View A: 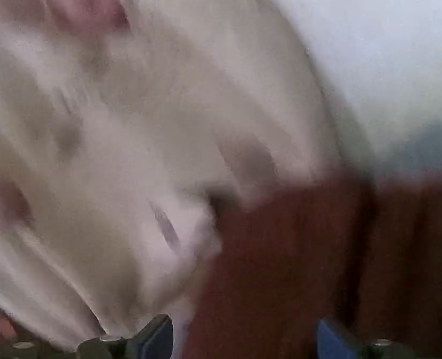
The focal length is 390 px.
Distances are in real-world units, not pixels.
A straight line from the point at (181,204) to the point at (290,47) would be 31.6 centimeters long.
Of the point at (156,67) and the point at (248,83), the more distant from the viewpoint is the point at (156,67).
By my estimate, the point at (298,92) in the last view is 38.2 centimeters from the camera.
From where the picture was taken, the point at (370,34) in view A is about 34.6 centimeters away.
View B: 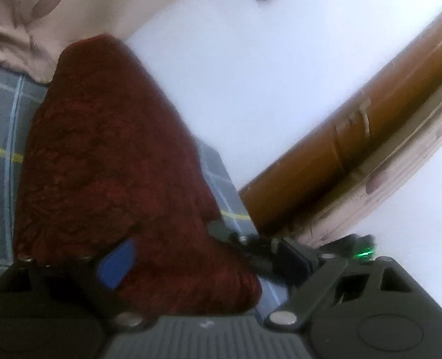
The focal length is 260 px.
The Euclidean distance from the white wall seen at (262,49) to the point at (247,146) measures 30.4 centimeters.
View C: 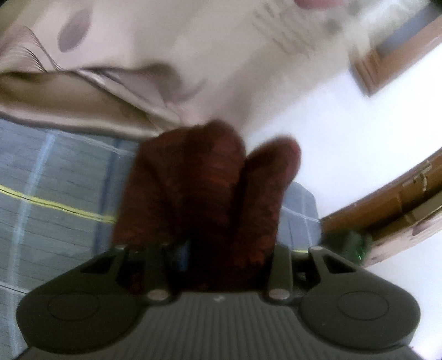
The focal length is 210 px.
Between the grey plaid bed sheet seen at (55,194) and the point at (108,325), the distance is 23.1 centimeters.
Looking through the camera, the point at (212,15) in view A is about 36.4 centimeters away.
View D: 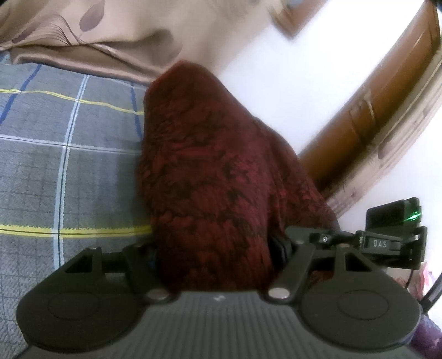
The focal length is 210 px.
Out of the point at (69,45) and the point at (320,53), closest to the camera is the point at (69,45).
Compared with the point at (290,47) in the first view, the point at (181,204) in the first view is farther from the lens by 23.5 centimeters.
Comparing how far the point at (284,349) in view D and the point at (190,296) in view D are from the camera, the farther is the point at (190,296) in view D.
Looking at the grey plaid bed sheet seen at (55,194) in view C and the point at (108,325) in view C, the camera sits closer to the point at (108,325) in view C.
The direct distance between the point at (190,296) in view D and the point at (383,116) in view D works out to 137.4 centimeters.
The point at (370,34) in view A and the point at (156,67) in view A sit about 24.7 centimeters from each other.
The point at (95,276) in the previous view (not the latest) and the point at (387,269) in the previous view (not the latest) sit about 176.7 centimeters from each other.
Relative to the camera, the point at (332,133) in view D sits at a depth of 87.3 centimeters.
